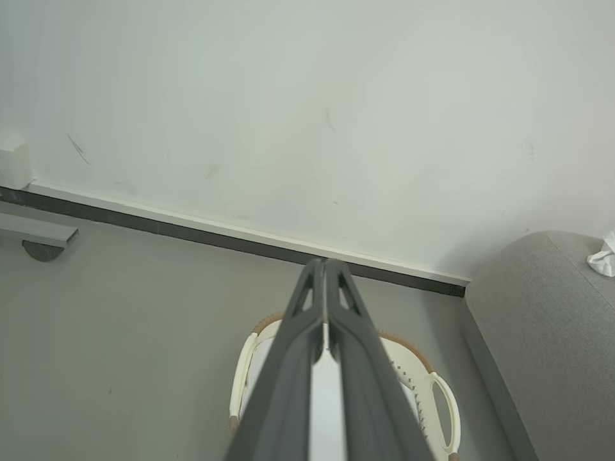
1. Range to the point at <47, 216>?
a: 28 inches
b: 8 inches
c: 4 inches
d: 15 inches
a
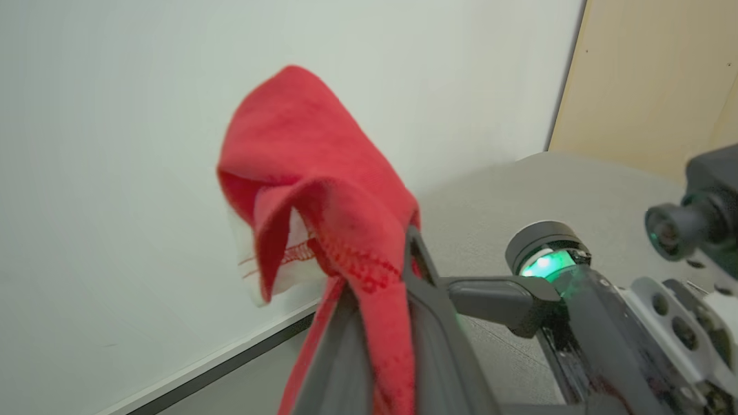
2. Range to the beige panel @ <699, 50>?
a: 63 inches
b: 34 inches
b
